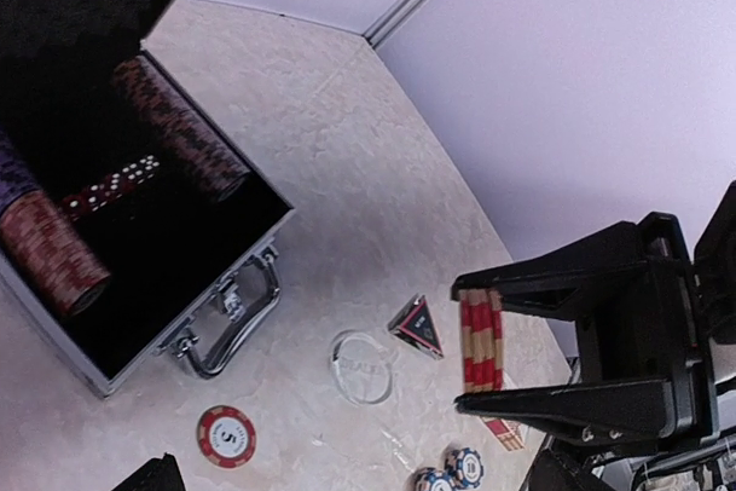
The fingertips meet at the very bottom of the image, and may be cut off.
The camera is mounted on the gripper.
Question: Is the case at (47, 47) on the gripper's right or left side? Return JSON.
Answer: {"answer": "left"}

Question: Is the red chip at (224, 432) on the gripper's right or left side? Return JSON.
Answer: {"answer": "left"}

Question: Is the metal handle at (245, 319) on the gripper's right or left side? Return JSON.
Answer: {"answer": "left"}

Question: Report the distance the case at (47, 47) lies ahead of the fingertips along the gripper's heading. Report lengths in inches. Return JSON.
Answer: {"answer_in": 8.2}

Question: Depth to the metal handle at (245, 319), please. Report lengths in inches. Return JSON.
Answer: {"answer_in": 11.5}

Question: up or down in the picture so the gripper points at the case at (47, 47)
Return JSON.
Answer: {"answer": "up"}

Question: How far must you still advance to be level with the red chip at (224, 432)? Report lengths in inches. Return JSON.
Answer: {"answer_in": 4.6}

